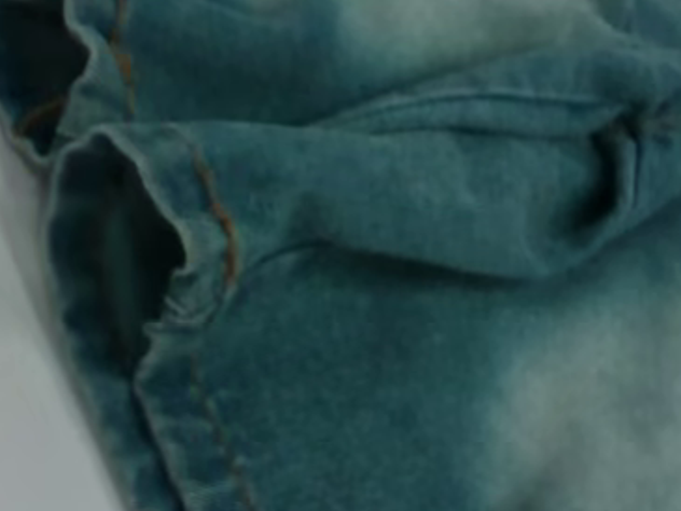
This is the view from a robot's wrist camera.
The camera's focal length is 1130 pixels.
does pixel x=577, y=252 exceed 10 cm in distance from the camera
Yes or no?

Yes.

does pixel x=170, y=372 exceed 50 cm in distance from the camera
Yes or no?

No.

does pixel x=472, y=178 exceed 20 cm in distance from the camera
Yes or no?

Yes.

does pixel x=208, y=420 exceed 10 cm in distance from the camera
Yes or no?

Yes.

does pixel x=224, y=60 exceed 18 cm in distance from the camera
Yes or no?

Yes.

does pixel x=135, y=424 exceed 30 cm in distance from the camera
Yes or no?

No.

